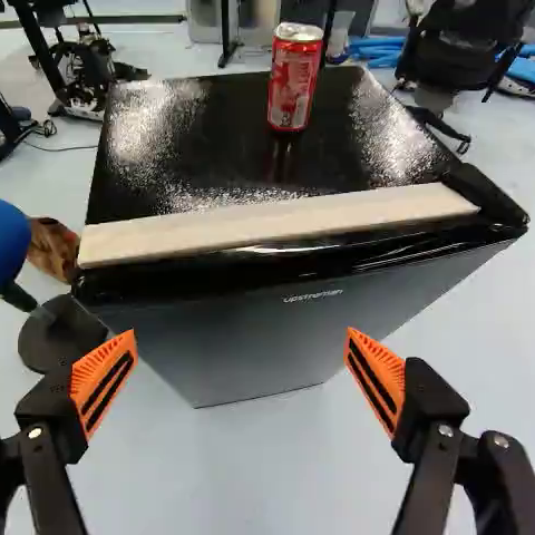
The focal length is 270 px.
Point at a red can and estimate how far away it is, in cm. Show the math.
Position in the image: (294, 78)
Opposite edges: (270, 75), (315, 80)
Size in the image = √((315 - 270)² + (80 - 75)²) = 45 px
True size ≈ 5.6 cm
Distance = focal length × true size / size in the image = 270 × 5.6 / 45 = 33.6 cm
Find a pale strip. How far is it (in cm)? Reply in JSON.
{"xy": [276, 223], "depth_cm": 28.0}
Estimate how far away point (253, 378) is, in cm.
62.9
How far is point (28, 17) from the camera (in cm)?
150.8
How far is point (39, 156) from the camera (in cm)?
166.0
